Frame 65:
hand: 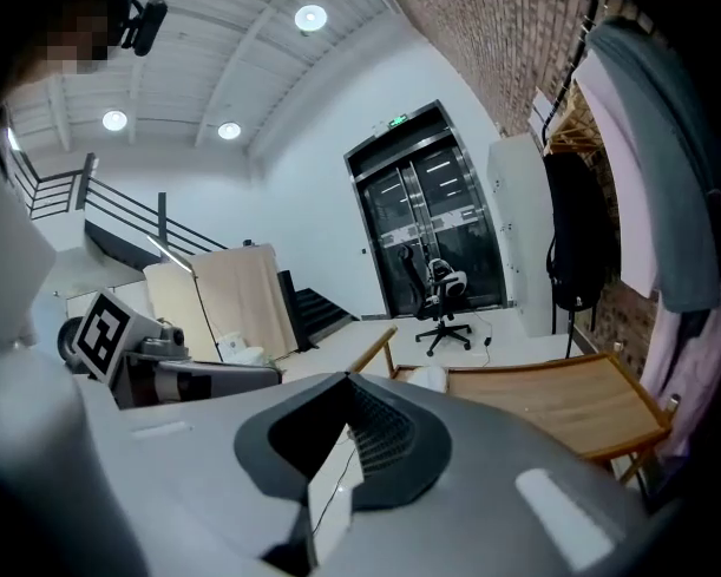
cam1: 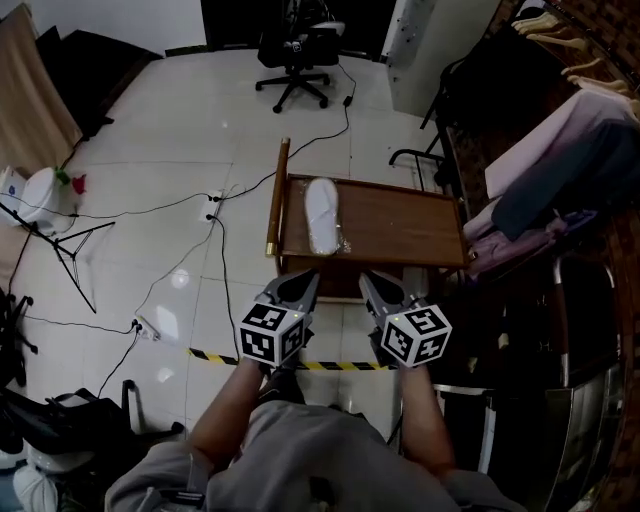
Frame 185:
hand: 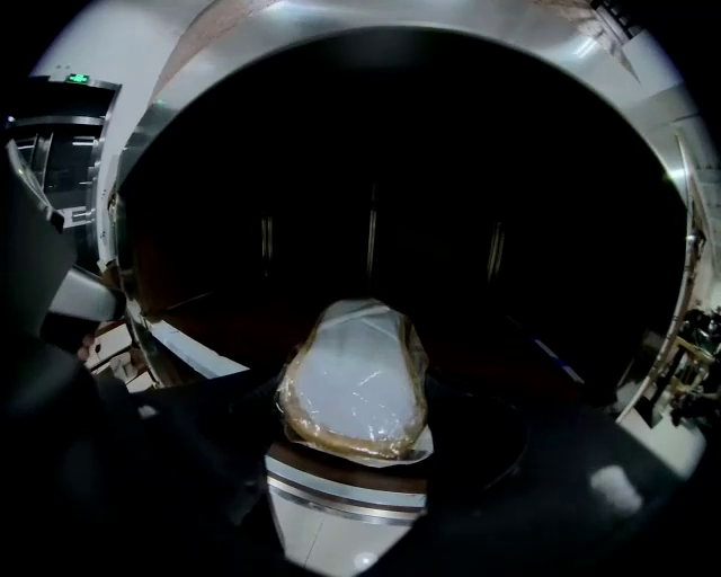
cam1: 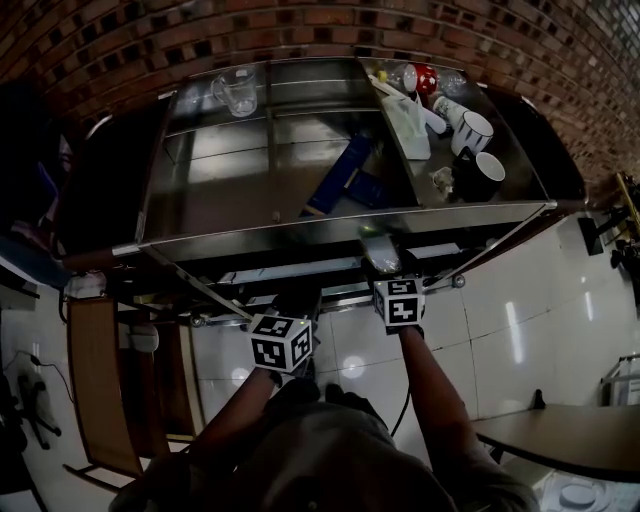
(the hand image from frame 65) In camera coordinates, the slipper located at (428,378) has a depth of 0.4 m.
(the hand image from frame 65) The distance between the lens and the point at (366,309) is 3.5 m.
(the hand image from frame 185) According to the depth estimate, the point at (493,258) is 0.4 m from the camera.
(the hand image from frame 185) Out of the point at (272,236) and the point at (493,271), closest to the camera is the point at (493,271).
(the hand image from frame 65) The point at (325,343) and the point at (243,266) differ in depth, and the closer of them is the point at (243,266).
